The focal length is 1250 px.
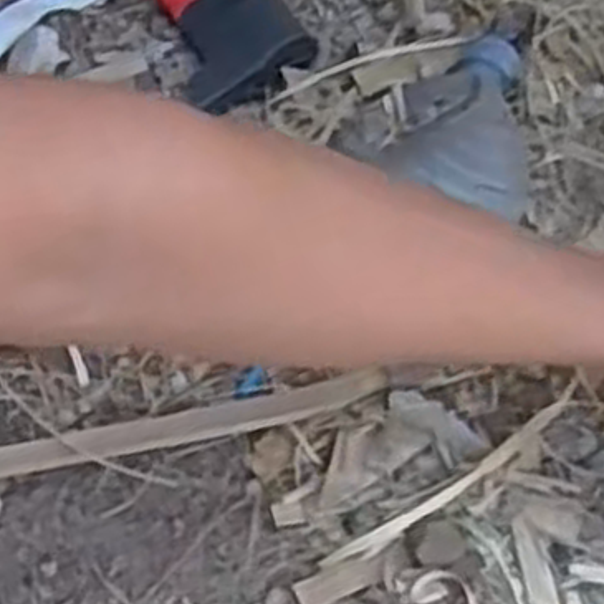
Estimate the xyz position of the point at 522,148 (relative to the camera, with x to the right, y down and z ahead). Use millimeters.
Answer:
(118, -83, 676)

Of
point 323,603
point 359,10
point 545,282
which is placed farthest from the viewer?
point 359,10

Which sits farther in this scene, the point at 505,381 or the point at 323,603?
the point at 505,381

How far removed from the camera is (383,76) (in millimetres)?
694

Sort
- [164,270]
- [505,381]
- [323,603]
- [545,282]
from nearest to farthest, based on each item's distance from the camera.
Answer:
1. [164,270]
2. [545,282]
3. [323,603]
4. [505,381]

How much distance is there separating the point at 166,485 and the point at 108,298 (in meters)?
0.271

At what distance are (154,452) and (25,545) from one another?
0.242ft

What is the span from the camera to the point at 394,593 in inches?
22.29

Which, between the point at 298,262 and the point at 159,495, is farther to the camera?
the point at 159,495

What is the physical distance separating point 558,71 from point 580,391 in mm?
197

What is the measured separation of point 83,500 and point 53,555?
0.095 feet

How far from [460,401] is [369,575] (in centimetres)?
10.1

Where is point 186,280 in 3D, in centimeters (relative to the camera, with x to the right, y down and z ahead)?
(-3.2, -0.6, 34.9)

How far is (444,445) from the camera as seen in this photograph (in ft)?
1.931

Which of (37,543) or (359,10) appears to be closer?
(37,543)

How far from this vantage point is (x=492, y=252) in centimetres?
42.3

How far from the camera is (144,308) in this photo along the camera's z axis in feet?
1.149

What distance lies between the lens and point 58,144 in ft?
0.993

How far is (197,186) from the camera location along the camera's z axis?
336 mm

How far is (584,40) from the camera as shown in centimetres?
71.5

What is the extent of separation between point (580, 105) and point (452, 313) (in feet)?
1.077

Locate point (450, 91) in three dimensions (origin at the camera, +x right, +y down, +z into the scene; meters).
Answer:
(0.080, -0.114, 0.678)

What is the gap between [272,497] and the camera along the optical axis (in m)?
0.587
